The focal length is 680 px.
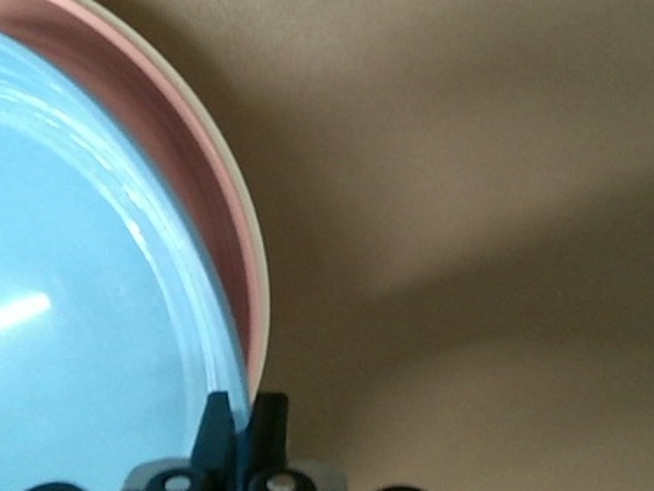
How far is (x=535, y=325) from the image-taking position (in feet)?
0.703

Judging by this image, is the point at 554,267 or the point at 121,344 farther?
the point at 554,267

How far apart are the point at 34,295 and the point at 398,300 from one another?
11.2 cm

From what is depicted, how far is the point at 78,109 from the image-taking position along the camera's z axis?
0.128m

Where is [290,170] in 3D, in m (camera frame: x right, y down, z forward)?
(-0.012, -0.023, 0.210)

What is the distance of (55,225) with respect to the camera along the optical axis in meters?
0.143

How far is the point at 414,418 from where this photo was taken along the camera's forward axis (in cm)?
23.0

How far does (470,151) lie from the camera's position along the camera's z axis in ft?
0.657

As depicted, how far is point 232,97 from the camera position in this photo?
0.674 feet

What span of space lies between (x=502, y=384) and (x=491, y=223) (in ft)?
0.175

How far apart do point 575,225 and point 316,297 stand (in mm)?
82

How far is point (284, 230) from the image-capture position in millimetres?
216

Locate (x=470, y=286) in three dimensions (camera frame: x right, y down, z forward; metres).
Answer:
(0.044, 0.012, 0.213)

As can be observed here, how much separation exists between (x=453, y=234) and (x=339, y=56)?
0.208 ft

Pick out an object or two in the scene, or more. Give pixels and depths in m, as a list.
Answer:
- pink plate (176, 125): 0.183 m

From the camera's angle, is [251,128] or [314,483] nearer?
[314,483]

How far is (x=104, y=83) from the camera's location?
170 mm

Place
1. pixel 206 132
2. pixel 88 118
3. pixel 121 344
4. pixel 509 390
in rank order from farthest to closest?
pixel 509 390
pixel 206 132
pixel 121 344
pixel 88 118
